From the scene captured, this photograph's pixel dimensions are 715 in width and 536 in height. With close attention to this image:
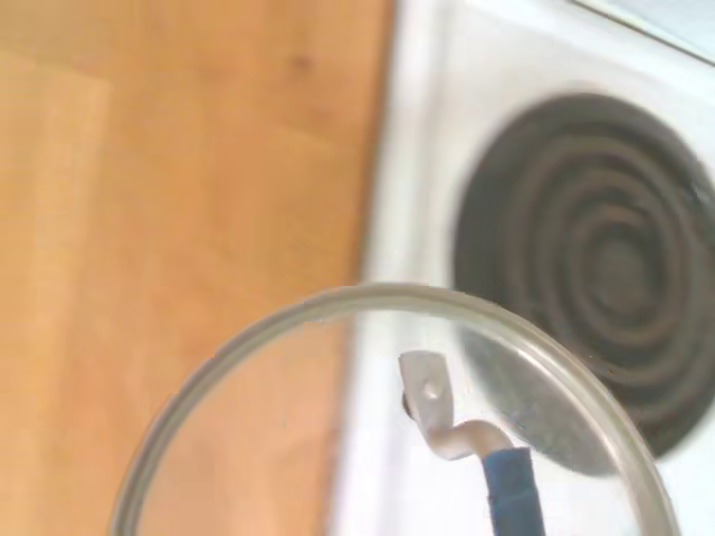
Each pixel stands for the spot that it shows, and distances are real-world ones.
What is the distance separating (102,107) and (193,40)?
47mm

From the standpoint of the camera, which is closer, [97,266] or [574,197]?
[97,266]

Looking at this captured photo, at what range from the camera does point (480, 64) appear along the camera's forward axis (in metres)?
0.340

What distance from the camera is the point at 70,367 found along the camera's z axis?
0.248 meters

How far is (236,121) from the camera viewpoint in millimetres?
283

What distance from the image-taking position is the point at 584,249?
1.099 ft

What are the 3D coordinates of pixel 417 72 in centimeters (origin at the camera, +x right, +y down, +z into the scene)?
(2.4, -9.6, 32.4)

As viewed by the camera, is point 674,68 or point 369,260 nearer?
point 369,260

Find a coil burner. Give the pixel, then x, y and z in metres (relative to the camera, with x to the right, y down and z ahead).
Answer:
(592, 268), at (0.112, -0.002, 0.335)

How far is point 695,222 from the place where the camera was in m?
0.365

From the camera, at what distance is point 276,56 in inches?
11.52

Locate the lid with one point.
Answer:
[279,448]

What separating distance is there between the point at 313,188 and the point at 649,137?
19.4 cm

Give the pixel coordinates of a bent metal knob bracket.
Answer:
[437, 413]

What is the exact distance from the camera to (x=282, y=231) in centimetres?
28.7

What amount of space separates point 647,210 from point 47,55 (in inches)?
11.52

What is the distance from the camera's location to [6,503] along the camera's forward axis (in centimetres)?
23.6

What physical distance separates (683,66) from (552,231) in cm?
15.7

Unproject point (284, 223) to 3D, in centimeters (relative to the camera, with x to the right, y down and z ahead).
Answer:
(-3.6, -2.1, 28.8)
